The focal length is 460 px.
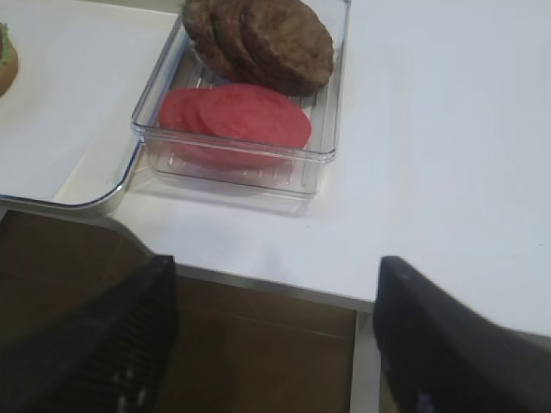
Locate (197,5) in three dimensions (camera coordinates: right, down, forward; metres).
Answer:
(-0.060, -0.155, 0.351)

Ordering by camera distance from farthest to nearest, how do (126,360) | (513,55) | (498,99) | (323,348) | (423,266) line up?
(323,348), (513,55), (498,99), (423,266), (126,360)

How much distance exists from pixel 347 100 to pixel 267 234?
14.9cm

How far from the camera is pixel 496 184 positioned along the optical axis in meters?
0.340

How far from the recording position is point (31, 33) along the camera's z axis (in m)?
0.405

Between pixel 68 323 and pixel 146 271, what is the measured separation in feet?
0.081

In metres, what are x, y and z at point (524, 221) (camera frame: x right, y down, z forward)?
(0.175, 0.011, 0.323)

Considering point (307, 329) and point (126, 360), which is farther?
point (307, 329)

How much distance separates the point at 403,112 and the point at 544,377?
340 mm

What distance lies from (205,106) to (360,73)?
159mm

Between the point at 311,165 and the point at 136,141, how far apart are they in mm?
132

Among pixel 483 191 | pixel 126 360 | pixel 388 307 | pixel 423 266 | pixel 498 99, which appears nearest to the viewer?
pixel 126 360

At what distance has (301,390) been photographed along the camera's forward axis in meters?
0.984

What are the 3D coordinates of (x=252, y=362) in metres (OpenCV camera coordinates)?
(-0.051, 0.340, 1.011)

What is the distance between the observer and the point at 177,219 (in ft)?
1.014

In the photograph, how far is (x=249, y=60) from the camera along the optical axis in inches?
13.45

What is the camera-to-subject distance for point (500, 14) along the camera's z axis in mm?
470

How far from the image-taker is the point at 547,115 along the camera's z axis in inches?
15.22

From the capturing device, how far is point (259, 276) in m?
0.289

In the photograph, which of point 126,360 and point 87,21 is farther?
point 87,21

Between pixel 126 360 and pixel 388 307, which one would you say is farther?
pixel 388 307

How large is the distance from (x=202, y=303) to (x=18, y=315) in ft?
1.340

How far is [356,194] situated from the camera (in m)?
0.329
